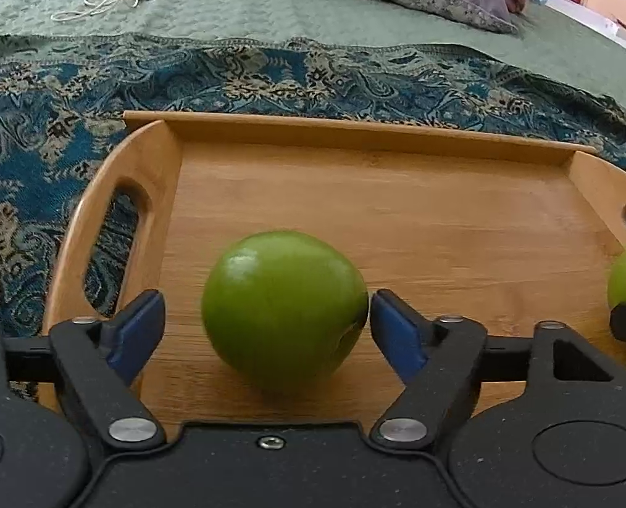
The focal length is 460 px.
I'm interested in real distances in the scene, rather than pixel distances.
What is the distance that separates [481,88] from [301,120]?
0.840 feet

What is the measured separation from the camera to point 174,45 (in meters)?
0.425

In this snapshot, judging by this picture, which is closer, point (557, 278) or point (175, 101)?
point (557, 278)

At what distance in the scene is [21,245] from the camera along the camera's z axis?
20.1 centimetres

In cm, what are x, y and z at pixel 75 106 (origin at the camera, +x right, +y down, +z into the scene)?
(-18.8, -11.3, 31.7)

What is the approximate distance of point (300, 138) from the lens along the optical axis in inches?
11.55

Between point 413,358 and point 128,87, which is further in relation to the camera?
point 128,87

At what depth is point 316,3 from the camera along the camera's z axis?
66.9cm

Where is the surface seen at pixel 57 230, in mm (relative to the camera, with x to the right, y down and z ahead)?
(-132, -9, 214)

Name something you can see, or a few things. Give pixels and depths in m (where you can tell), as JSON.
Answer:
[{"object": "wooden tray", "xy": [396, 191], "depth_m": 0.278}, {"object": "cord", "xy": [112, 0]}, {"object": "green fruit", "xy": [284, 308], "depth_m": 0.129}]

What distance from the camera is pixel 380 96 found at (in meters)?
0.388

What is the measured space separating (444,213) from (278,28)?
38.4 cm

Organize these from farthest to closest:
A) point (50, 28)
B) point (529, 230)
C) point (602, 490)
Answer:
1. point (50, 28)
2. point (529, 230)
3. point (602, 490)

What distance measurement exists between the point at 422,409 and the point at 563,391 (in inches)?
1.03

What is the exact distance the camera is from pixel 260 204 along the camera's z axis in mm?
250

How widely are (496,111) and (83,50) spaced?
1.402 feet

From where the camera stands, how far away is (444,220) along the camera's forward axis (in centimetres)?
26.2

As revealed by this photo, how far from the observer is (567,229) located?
0.273 m
